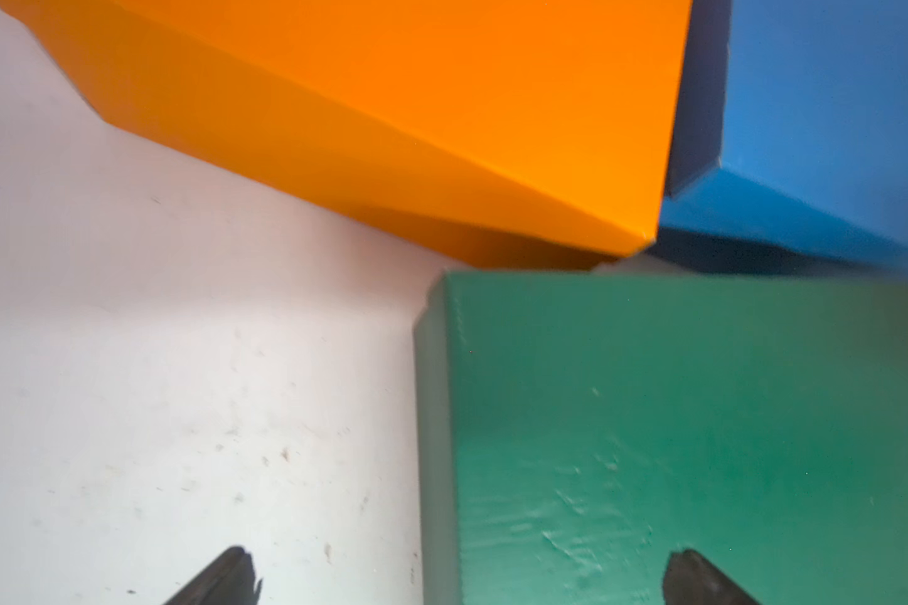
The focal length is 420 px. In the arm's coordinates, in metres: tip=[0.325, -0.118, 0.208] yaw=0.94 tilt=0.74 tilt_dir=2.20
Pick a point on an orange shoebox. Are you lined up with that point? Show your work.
Orange shoebox: pixel (458, 104)
Going straight down, the gripper lands at: (375, 486)
Error right in the image ≈ 0.023 m
Error up in the image ≈ 0.180 m
Image right, in the arm's axes = (cos(yaw), sin(yaw)) = (cos(0.94), sin(0.94)) = (0.590, 0.808)
Image up, in the arm's axes = (-sin(yaw), cos(yaw)) = (-0.808, 0.590)
Move = error right × image right + error up × image up = 0.023 × (0.590, 0.808) + 0.180 × (-0.808, 0.590) = (-0.132, 0.125) m
Goal = tip + move = (0.325, -0.118) + (-0.132, 0.125) = (0.193, 0.007) m
Length of the move = √((-0.132)² + 0.125²) = 0.182 m
Lined up (within 0.02 m)? 0.182 ≥ 0.02, so no
